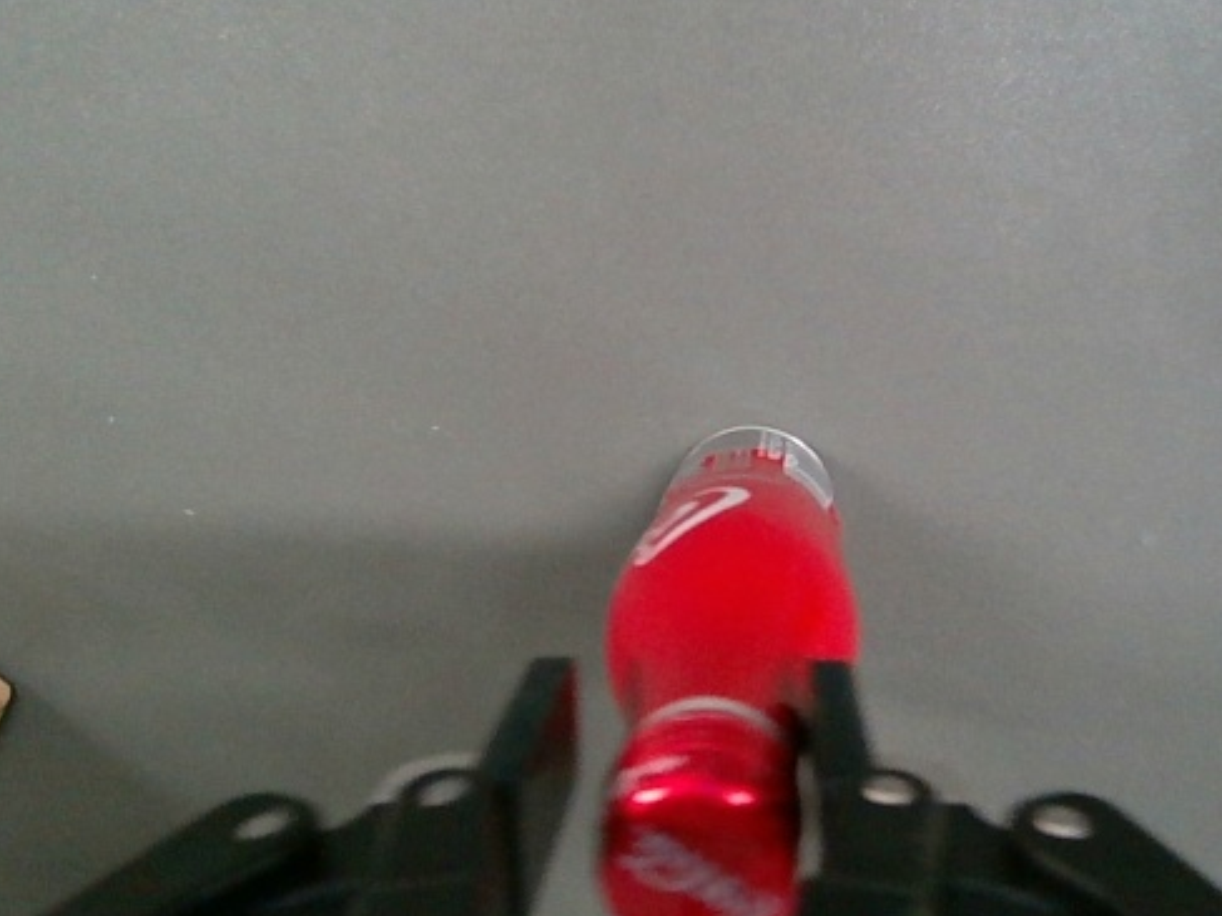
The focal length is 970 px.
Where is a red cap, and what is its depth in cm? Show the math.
Pixel: (703, 811)
Edges: (603, 829), (796, 829)
Size in pixels = 796 − 603 = 193 px
Real size ≈ 2.5 cm
Depth = focal length × real size ÷ size in pixels = 970 × 2.5 ÷ 193 = 12.6 cm
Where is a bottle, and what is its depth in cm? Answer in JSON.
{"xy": [731, 598], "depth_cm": 16.8}
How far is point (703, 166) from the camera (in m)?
0.294
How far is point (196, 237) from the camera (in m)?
0.300
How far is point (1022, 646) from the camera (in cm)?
30.9
